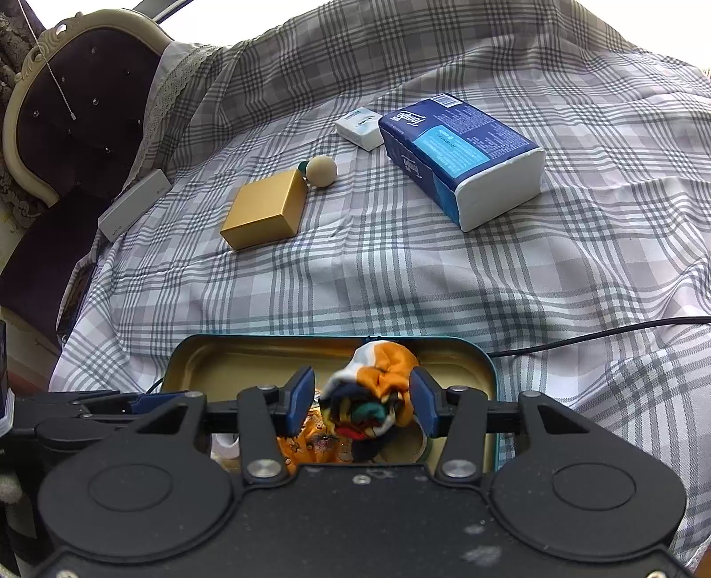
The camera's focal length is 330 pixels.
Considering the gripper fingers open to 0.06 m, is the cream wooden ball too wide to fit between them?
no
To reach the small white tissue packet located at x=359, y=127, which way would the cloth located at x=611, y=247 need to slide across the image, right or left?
left
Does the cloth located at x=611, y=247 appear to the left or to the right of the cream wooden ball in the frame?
right
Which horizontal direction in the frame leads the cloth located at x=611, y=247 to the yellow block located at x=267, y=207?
left
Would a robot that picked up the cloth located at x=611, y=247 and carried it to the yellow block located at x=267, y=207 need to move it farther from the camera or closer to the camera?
farther
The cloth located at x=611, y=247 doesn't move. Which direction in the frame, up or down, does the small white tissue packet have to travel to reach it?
down
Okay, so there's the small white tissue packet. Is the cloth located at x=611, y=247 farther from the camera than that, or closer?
closer
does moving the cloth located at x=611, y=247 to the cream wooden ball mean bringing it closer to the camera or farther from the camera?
farther
